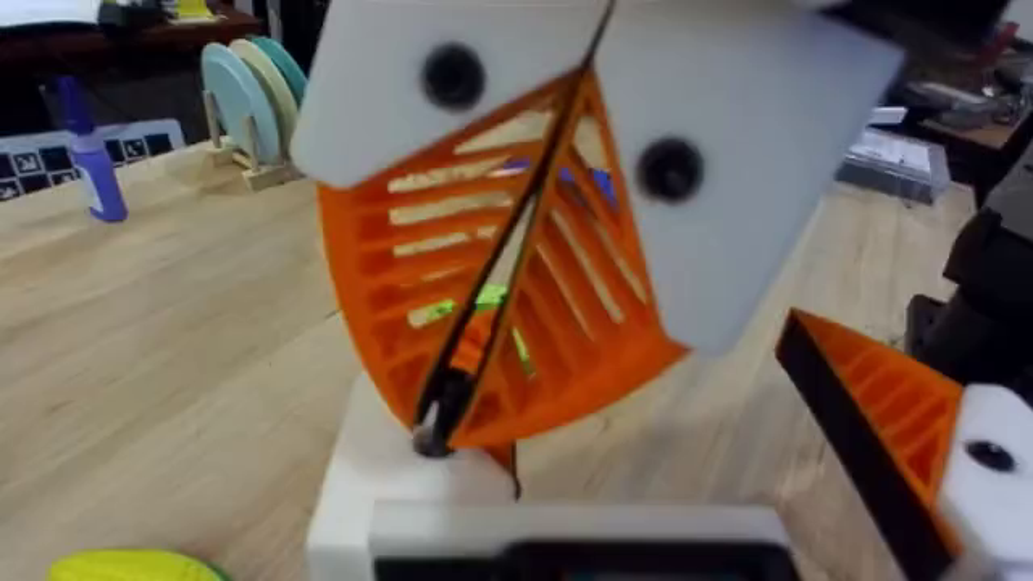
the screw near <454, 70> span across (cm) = 1.2
